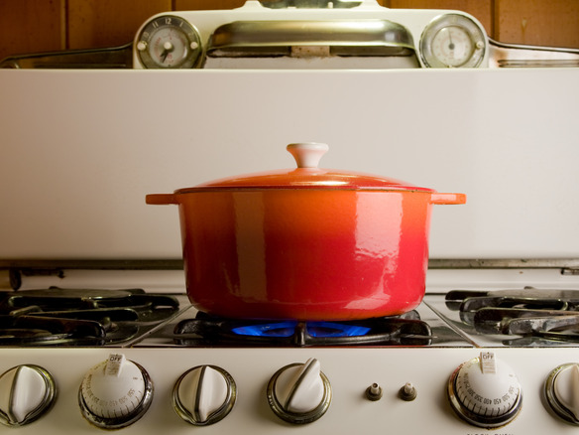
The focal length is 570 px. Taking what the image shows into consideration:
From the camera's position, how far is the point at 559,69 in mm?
961

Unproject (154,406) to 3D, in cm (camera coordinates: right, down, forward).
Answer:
(-12, 16, 50)

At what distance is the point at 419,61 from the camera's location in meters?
1.01

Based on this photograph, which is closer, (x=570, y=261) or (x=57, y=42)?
(x=570, y=261)

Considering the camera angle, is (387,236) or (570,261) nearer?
(387,236)

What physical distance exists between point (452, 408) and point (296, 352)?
0.14 meters

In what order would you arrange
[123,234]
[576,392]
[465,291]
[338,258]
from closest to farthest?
[576,392] → [338,258] → [465,291] → [123,234]

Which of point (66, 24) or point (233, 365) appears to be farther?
point (66, 24)

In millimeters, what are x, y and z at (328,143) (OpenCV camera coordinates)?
(67, -127, 980)

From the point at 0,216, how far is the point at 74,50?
33 centimetres

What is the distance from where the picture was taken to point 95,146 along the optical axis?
3.29 feet

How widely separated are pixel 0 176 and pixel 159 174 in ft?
0.89

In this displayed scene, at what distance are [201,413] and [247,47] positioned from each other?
0.70 metres

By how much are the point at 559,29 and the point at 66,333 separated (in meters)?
1.05

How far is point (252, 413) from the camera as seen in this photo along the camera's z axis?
492 millimetres

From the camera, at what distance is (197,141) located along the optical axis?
3.27 feet

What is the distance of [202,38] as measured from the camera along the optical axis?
103 centimetres

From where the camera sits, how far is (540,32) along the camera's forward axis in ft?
3.67

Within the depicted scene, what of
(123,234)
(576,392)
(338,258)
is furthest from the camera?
(123,234)

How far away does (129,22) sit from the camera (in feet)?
3.81

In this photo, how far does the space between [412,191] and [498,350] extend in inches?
7.0

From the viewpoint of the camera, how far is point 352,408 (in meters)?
0.49

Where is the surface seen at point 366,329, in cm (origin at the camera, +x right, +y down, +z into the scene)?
(9, 13, 64)
